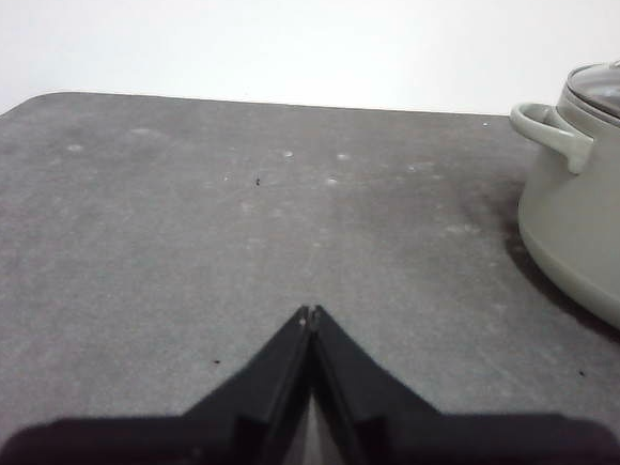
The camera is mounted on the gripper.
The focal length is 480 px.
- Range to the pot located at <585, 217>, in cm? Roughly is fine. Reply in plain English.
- The pot located at <585, 217> has a depth from the camera of 31 centimeters.
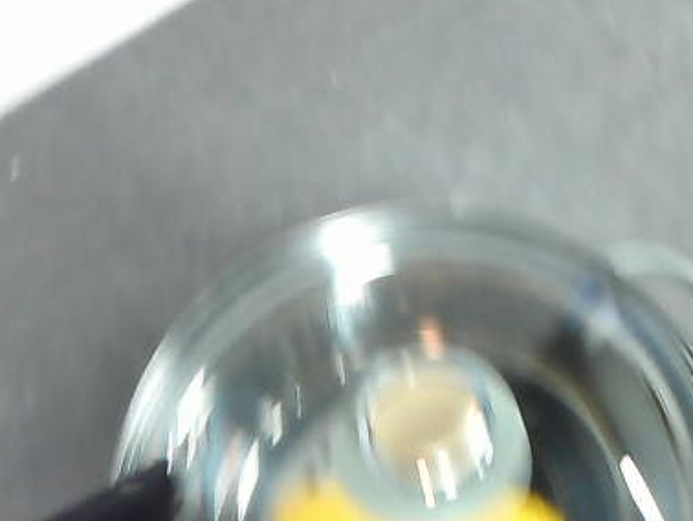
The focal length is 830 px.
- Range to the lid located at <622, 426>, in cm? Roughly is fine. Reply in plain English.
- The lid located at <622, 426> has a depth from the camera of 37 centimeters.
